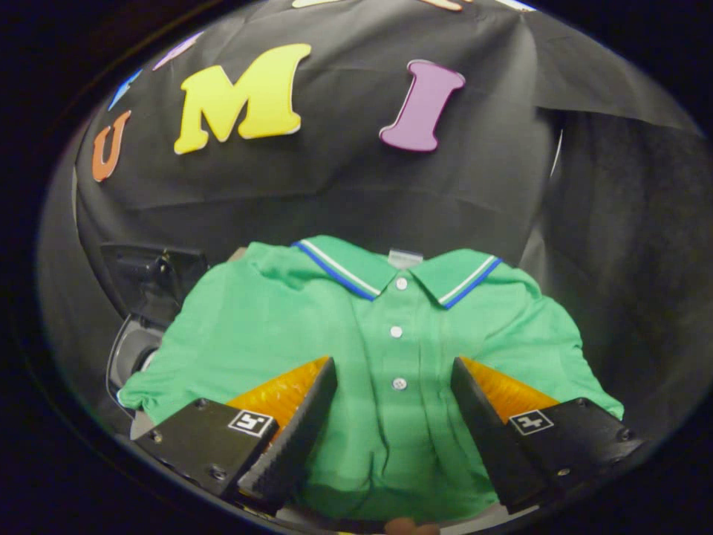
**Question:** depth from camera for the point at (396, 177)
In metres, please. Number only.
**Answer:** 0.544

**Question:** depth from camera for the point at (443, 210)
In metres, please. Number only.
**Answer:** 0.573

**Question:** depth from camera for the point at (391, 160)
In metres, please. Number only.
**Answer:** 0.513

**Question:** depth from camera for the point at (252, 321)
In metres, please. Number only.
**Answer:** 0.175

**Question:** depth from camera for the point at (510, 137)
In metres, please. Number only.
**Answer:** 0.394

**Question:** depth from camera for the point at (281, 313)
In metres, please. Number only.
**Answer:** 0.180

